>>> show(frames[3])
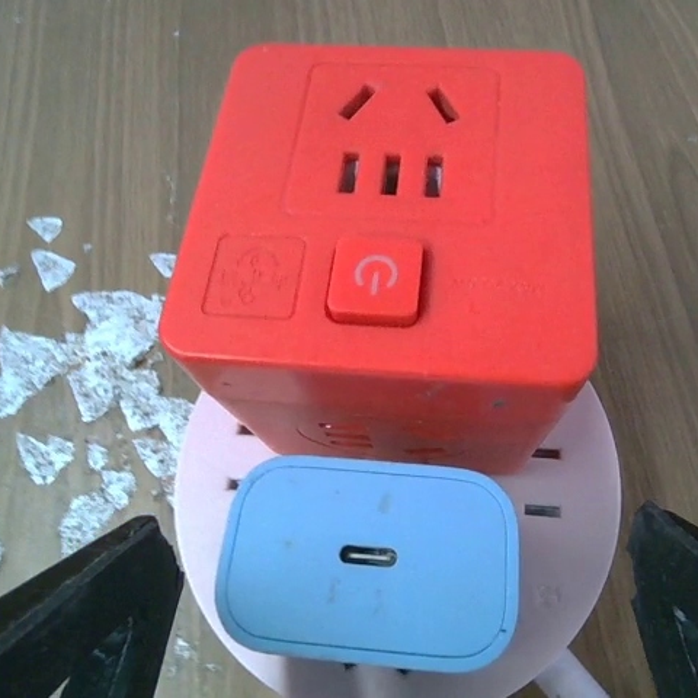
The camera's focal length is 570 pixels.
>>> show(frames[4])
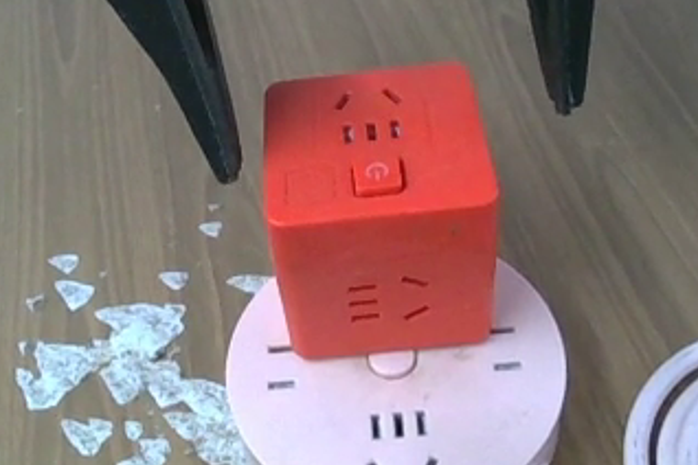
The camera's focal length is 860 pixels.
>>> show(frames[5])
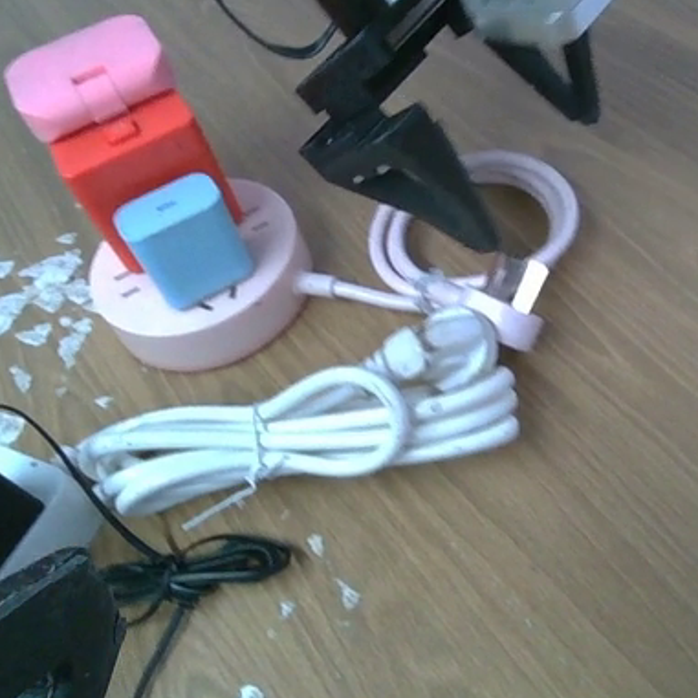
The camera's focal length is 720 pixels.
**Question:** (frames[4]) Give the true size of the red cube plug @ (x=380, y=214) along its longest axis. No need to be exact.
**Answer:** Around 0.08 m long.

